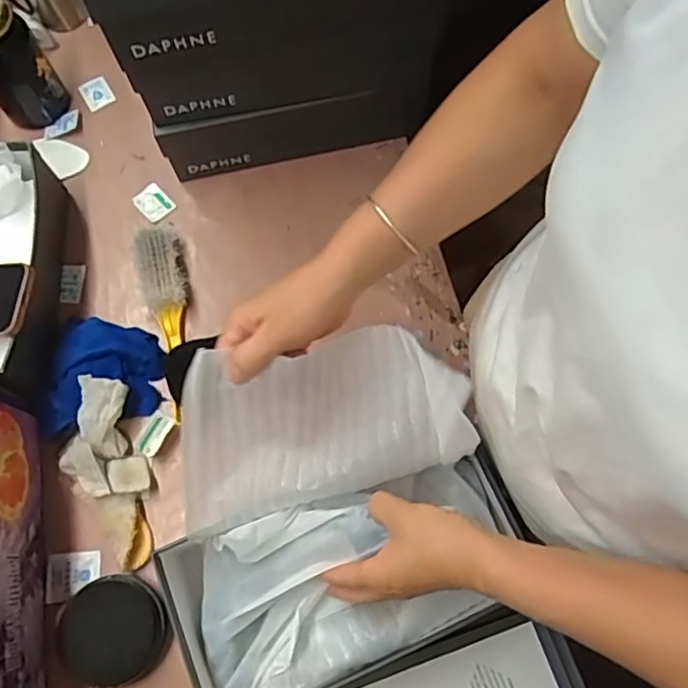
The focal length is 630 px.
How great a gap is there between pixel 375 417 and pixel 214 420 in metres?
0.127

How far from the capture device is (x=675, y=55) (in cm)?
25.7

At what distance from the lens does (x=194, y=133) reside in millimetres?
678

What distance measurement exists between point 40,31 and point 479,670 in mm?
894

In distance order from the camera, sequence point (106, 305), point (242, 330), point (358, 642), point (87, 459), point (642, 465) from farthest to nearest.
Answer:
point (106, 305) → point (87, 459) → point (358, 642) → point (242, 330) → point (642, 465)

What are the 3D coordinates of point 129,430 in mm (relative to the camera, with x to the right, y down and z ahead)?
(-224, 90, 657)

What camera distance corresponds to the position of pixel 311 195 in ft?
2.439

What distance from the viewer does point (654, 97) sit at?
0.881 feet

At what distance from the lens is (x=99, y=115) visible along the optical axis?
0.783m

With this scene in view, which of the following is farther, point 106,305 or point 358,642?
point 106,305

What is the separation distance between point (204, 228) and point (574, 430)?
50.3cm

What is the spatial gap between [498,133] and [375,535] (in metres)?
0.310

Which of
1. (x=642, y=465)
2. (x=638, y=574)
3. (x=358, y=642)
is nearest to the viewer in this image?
(x=642, y=465)

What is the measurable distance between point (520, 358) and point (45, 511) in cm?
48.5

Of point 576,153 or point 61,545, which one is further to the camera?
point 61,545

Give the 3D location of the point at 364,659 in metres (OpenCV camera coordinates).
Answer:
(0.017, 0.255, 0.509)

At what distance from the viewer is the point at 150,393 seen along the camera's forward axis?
66.4 cm

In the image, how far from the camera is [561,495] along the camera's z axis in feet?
1.520

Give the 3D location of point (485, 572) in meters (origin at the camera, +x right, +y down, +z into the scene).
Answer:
(0.096, 0.155, 0.428)

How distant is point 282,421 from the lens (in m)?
0.496

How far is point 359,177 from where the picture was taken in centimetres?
74.8

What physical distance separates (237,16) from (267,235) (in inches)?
9.93

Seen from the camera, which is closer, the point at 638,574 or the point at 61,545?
the point at 638,574
